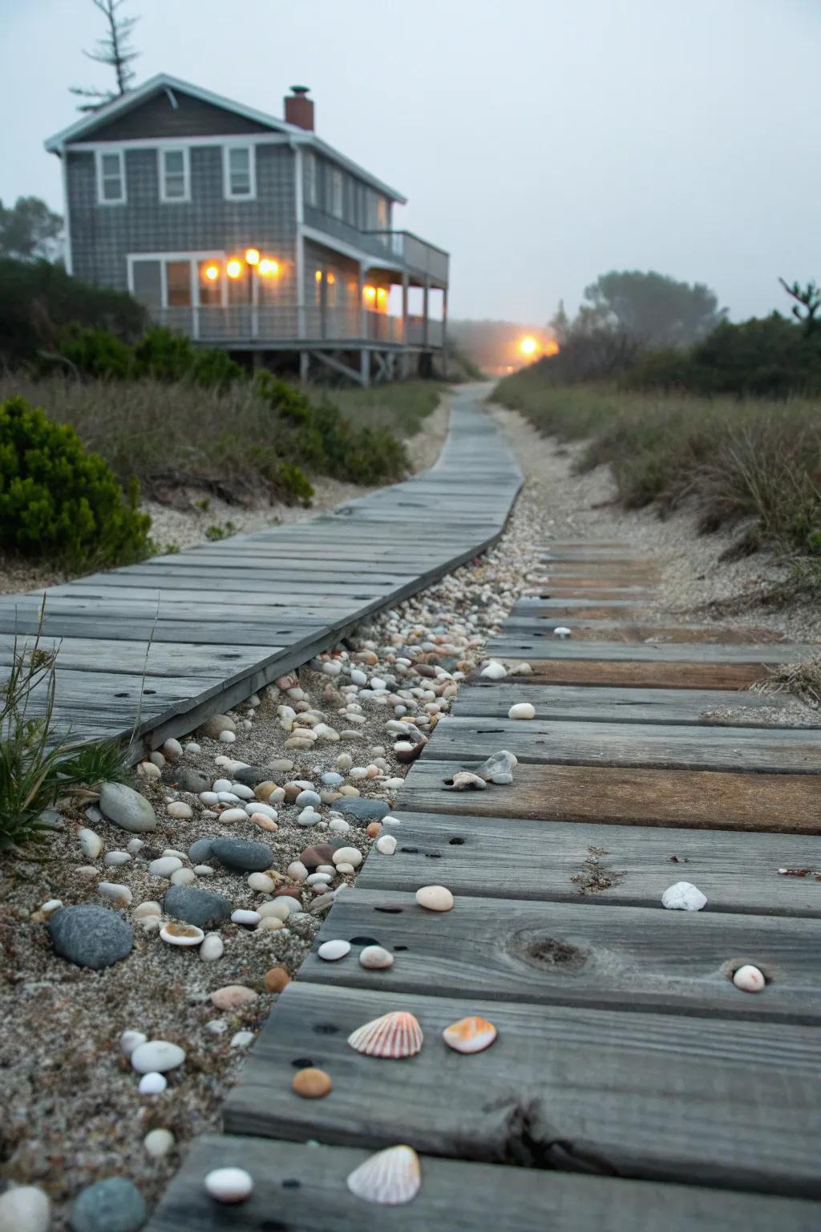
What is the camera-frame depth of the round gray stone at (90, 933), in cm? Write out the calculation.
Opposite edges: (49, 937), (133, 937)
Physical size across the view ≈ 13.9 cm
Apparent size = 133 − 49 = 84 px
Focal length ≈ 950 px
Depth = focal length × physical size / apparent size = 950 × 13.9 / 84 = 157.2 cm
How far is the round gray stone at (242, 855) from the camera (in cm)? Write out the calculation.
Opposite edges: (211, 851), (274, 859)
Physical size across the view ≈ 12.9 cm
Apparent size = √((274 − 211)² + (859 − 851)²) = 64 px
Depth = focal length × physical size / apparent size = 950 × 12.9 / 64 = 191.5 cm
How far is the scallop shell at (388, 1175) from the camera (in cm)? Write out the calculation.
Opposite edges: (347, 1177), (421, 1177)
Physical size across the view ≈ 7.7 cm
Apparent size = 421 − 347 = 74 px
Depth = focal length × physical size / apparent size = 950 × 7.7 / 74 = 98.9 cm
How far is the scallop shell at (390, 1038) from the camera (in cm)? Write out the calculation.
Opposite edges: (348, 1045), (422, 1031)
Physical size across the view ≈ 9.7 cm
Apparent size = √((422 − 348)² + (1045 − 1031)²) = 75 px
Depth = focal length × physical size / apparent size = 950 × 9.7 / 75 = 122.9 cm
